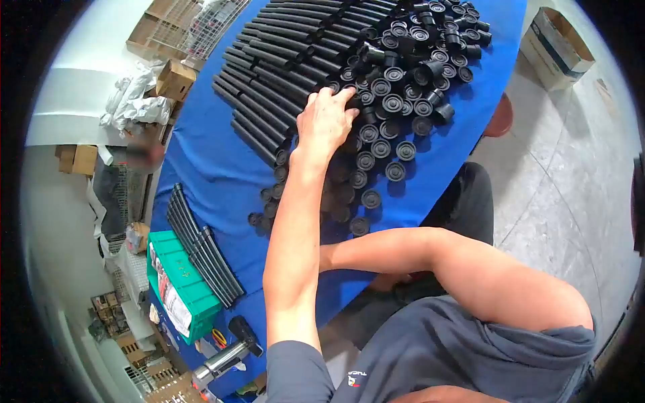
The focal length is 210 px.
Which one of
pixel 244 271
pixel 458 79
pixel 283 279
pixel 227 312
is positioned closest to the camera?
pixel 283 279

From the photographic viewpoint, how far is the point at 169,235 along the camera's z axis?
614mm

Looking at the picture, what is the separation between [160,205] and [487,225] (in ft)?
4.074

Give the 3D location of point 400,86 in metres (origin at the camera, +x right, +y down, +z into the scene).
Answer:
(0.124, -0.221, 0.325)

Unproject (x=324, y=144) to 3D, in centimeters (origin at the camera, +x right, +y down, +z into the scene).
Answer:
(-1.4, -8.4, 28.0)

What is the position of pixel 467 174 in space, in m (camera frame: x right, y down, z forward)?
(0.308, -0.069, 0.401)

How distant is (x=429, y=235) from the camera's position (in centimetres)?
29.9

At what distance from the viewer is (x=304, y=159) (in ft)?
0.916

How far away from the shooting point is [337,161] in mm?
381

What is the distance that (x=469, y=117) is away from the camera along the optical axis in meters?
0.307

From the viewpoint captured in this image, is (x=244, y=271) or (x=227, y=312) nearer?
(x=244, y=271)

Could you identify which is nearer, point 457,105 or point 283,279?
point 283,279

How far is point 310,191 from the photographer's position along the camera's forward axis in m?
0.275

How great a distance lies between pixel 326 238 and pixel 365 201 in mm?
109

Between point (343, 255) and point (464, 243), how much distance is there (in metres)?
0.207

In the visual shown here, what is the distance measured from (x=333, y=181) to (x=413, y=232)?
0.572 feet

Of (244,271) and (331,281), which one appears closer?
(331,281)

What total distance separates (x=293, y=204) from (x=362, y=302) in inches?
15.53

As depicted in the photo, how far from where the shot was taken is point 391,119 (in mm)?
345

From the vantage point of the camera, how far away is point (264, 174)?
0.458 meters

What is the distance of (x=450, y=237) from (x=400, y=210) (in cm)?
11.8

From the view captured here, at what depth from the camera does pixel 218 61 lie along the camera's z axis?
1.747ft

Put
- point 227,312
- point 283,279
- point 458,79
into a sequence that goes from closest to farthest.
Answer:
point 283,279
point 458,79
point 227,312
